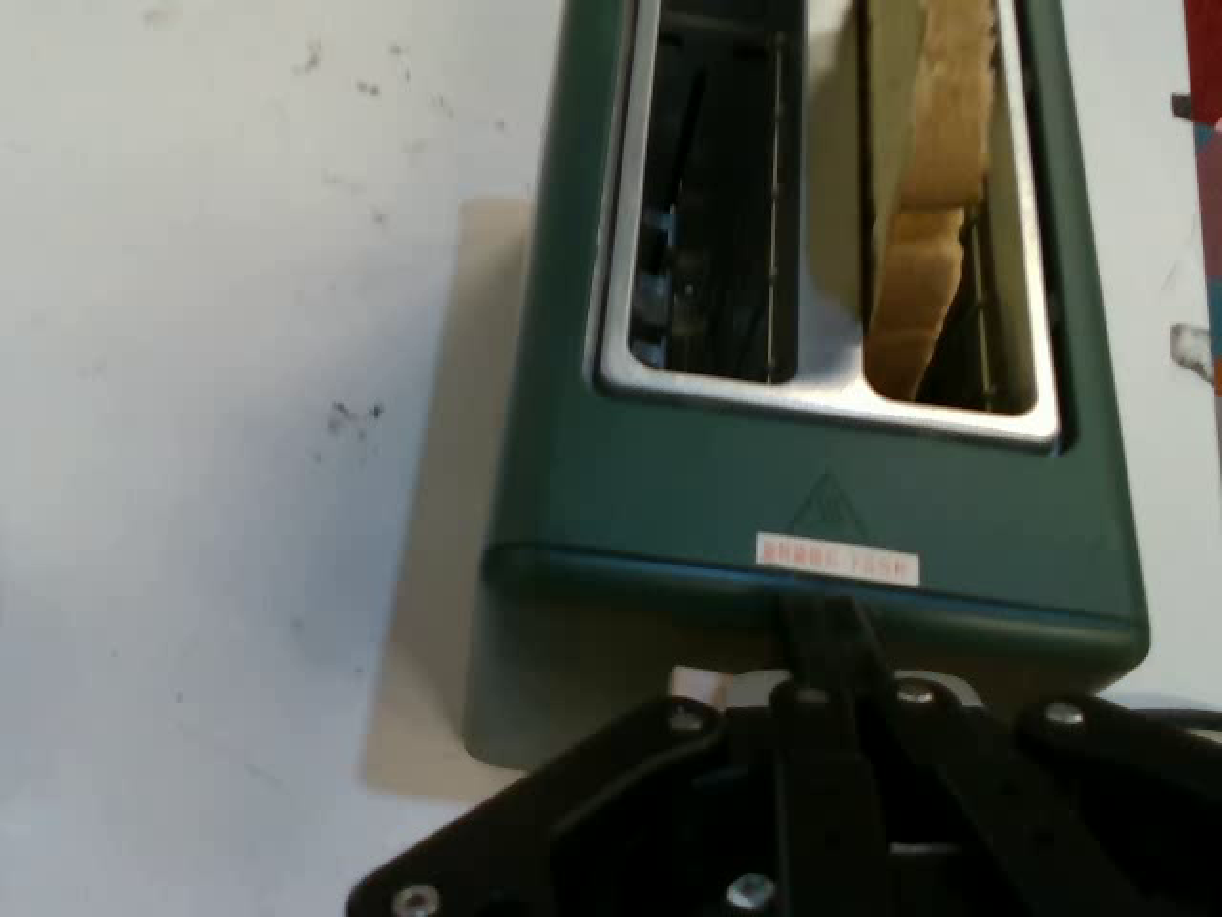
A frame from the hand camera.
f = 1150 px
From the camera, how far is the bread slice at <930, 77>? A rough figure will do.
8 inches.
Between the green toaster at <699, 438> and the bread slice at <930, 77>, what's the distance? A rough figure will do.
That's roughly 3 inches.
